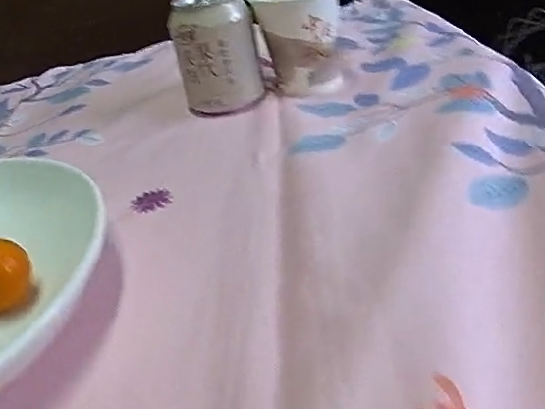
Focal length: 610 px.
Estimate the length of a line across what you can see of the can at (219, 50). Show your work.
Physical size ≈ 6.1 cm
Endpoints: (178, 61), (255, 41)
Size in the image = √((255 - 178)² + (61 - 41)²) = 80 px
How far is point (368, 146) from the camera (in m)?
0.355
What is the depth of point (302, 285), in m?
0.268
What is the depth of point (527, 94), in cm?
35.4
